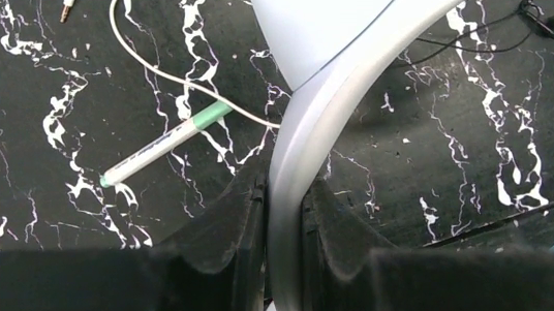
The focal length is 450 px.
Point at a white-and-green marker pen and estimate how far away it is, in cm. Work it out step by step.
Location: (215, 113)
Opposite edges: (101, 184), (225, 105)
Span in pixels = √((225 - 101)² + (184 - 105)²) = 147 px
Physical span ≈ 12.0 cm
Distance = focal length · physical span / span in pixels = 450 · 12.0 / 147 = 36.7 cm
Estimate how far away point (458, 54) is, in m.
0.345
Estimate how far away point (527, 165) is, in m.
0.368
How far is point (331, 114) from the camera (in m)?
0.103
